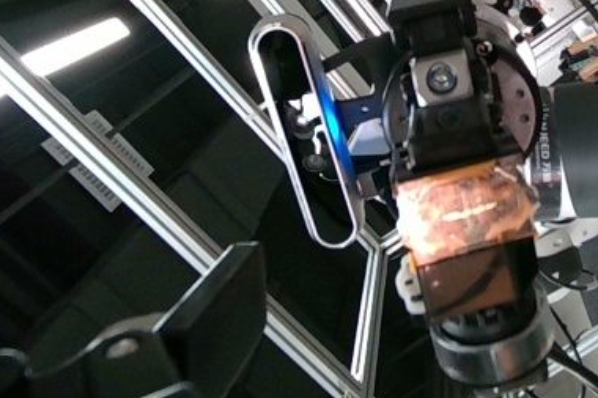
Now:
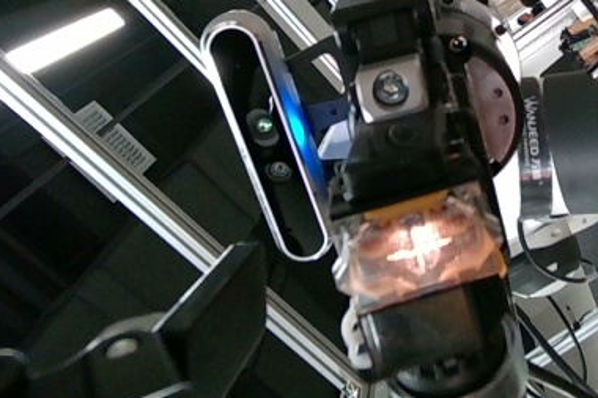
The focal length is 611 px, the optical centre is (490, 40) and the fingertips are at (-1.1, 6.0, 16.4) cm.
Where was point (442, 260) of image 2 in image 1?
[488, 221]
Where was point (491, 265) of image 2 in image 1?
[529, 227]
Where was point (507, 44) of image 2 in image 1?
[525, 52]
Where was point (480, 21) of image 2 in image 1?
[501, 29]
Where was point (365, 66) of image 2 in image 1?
[418, 59]
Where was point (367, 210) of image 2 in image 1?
[426, 175]
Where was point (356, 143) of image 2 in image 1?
[413, 125]
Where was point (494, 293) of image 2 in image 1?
[529, 254]
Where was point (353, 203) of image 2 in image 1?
[414, 170]
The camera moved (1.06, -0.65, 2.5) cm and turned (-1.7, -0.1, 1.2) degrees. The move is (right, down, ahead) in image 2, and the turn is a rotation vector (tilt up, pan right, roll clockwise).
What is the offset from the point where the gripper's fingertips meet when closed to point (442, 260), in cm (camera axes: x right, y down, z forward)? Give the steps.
Match in image 1: (488, 221)
Lens distortion: small
Without the rotation = (488, 221) rotated by (1.7, 0.1, -1.2) degrees = (493, 201)
Parallax in y = 201 − 260 = -59 px
Pixels from centre = 201 − 40 = 161 px
Depth = (focal length × move down − pixels from centre × move ahead) / parallax = (611 × (-0.65) − 161 × 2.5) / (-59) = (-397.15 − 402.5) / (-59) = -799.65 / (-59) = 13.6 cm
Right of the camera = (x − centre x) × depth / focal length = (442 − 490) × 13.6 / 611 = -1.1 cm
Down from the camera = (y − centre y) × depth / focal length = (260 − 40) × 13.6 / 611 = 4.9 cm
From the fingertips = (right, down, depth) − fingertips = (-1.1, 4.9, 13.6) − (-1.1, 6.0, 16.4) = (0.0, -1.1, -2.8) cm
Between the fingers? maybe
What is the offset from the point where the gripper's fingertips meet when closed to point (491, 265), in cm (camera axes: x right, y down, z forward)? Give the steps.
Match in image 1: (529, 227)
Lens distortion: small
Without the rotation = (529, 227) rotated by (1.7, 0.1, -1.2) degrees = (533, 207)
Parallax in y = 207 − 265 = -58 px
Pixels from centre = 207 − 40 = 167 px
Depth = (focal length × move down − pixels from centre × move ahead) / parallax = (611 × (-0.65) − 167 × 2.5) / (-58) = (-397.15 − 417.5) / (-58) = -814.65 / (-58) = 14.0 cm
Right of the camera = (x − centre x) × depth / focal length = (491 − 490) × 14.0 / 611 = 0.0 cm
Down from the camera = (y − centre y) × depth / focal length = (265 − 40) × 14.0 / 611 = 5.2 cm
From the fingertips = (right, down, depth) − fingertips = (0.0, 5.2, 14.0) − (-1.1, 6.0, 16.4) = (1.1, -0.8, -2.4) cm
Between the fingers? yes
